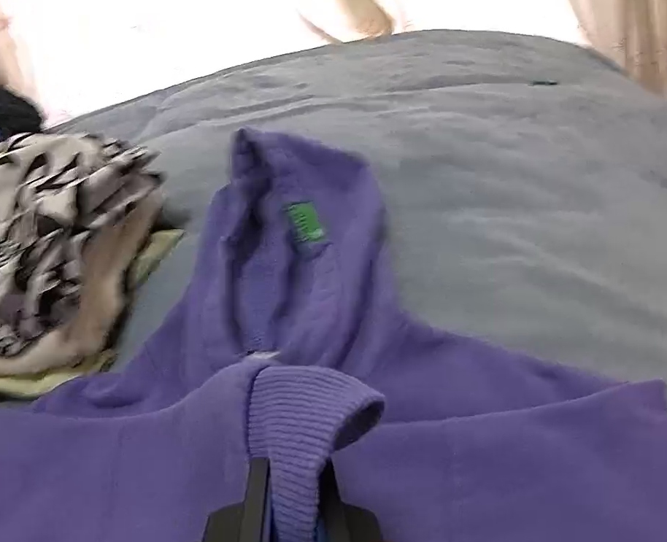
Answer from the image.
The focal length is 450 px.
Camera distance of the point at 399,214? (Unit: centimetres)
I'd estimate 44 centimeters.
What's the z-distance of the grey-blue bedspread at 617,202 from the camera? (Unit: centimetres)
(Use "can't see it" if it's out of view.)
Roughly 40 centimeters from the viewpoint.
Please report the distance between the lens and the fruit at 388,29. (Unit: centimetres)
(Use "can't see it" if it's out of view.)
can't see it
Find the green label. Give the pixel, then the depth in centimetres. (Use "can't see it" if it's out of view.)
305,222, 40 centimeters
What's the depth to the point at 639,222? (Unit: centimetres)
It's roughly 38 centimeters from the lens.
